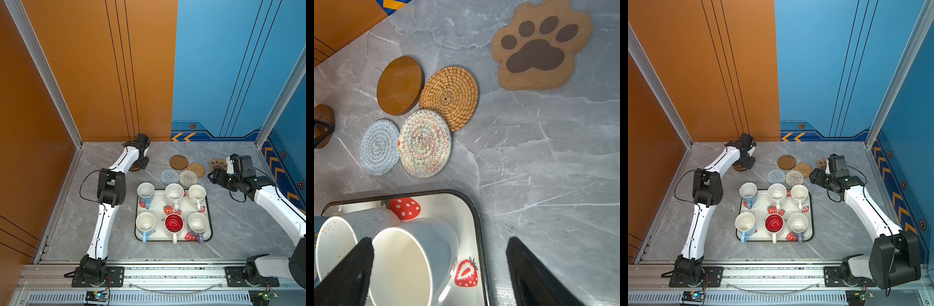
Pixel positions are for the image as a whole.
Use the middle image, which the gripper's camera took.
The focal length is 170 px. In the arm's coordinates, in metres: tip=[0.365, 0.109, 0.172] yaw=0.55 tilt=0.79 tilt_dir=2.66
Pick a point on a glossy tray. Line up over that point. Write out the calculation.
Glossy tray: pixel (480, 230)
Spot straight below the gripper: (494, 208)
Gap right in the picture ≈ -0.017 m
Gap up in the picture ≈ -0.025 m
Picture right, in the arm's axes = (cos(yaw), sin(yaw)) = (cos(0.55), sin(0.55)) = (0.853, 0.523)
Picture up, in the arm's axes = (-sin(yaw), cos(yaw)) = (-0.523, 0.853)
Move = gap right * picture right + gap up * picture up = -0.017 * (0.853, 0.523) + (-0.025) * (-0.523, 0.853) = (-0.001, -0.030) m
Target = tip + move = (0.365, 0.109) + (-0.001, -0.030) = (0.364, 0.079) m
Distance to move = sqrt((-0.001)^2 + (-0.030)^2) = 0.030 m
Lined up already (within 0.02 m)? 0.030 >= 0.02, so no
